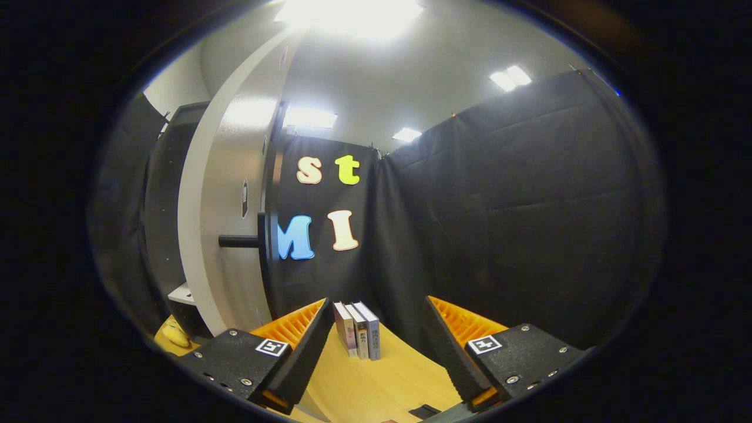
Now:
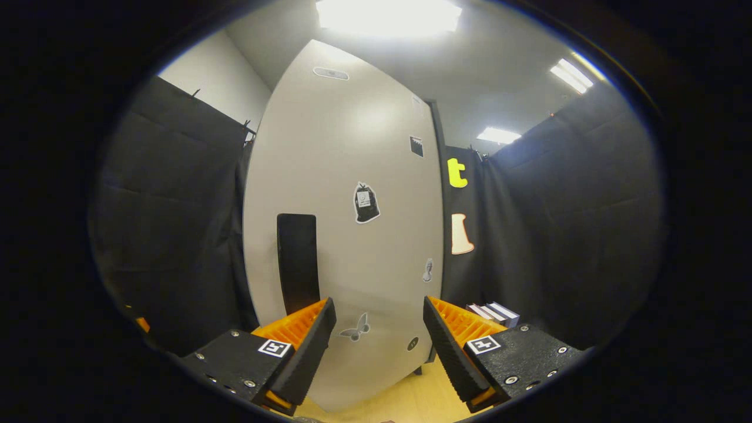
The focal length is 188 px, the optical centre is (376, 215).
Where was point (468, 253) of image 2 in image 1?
[352, 250]
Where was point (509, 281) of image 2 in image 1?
[396, 280]
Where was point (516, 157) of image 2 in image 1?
[410, 156]
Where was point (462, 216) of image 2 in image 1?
[347, 213]
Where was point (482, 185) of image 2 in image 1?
[375, 183]
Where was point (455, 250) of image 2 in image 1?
[337, 246]
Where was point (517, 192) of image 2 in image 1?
[407, 191]
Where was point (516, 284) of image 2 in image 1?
[404, 282]
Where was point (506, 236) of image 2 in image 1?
[393, 234]
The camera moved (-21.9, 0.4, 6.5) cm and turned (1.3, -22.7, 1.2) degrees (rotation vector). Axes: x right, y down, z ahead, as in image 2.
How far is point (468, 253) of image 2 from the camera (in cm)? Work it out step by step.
Match in image 1: (352, 250)
Lens distortion: too large to triangulate
Depth by eye ≈ 87.3 cm
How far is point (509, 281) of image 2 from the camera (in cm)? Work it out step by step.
Match in image 1: (396, 280)
Lens distortion: too large to triangulate
Depth by eye ≈ 71.1 cm
